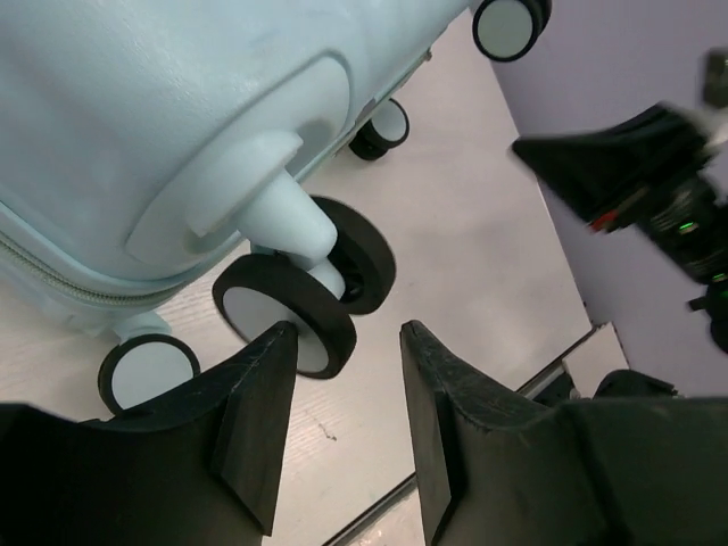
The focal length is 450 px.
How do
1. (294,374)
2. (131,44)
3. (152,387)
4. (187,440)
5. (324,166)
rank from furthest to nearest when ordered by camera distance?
1. (324,166)
2. (152,387)
3. (294,374)
4. (131,44)
5. (187,440)

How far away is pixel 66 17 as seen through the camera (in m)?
0.101

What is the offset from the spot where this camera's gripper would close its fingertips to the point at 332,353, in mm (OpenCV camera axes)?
(-6, 9, 5)

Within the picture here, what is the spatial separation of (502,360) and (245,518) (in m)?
0.526

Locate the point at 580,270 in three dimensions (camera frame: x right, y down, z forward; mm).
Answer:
(374, -20, 775)

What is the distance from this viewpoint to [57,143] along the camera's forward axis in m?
0.121

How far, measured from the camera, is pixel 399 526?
0.403m

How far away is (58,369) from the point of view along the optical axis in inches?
10.90

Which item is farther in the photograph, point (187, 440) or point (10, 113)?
point (10, 113)

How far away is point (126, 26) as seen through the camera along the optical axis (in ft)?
0.340

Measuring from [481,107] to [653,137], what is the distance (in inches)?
17.82

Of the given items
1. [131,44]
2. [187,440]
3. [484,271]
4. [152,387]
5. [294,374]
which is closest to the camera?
[187,440]

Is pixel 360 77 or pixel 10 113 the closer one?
pixel 10 113

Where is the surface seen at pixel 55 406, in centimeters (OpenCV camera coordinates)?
(-19.3, 7.7, 27.0)

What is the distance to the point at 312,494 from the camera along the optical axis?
1.182ft

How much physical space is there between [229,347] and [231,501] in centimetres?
28.5

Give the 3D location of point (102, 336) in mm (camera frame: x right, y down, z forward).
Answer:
(-179, 37, 297)

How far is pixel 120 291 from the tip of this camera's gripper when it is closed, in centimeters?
10.2

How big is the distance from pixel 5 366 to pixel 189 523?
272 mm

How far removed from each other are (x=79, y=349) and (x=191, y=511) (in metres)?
0.274

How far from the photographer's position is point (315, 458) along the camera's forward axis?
0.371 m

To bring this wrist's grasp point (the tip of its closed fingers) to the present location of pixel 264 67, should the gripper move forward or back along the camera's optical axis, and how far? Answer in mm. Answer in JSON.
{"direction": "back", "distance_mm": 29}

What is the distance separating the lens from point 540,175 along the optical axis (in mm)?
346

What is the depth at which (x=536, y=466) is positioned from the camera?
1.63 inches

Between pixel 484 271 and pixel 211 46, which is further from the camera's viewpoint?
pixel 484 271

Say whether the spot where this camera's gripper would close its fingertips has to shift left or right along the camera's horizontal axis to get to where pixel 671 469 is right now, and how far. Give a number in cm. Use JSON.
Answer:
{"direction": "right", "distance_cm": 2.7}

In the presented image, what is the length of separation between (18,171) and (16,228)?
0.116ft
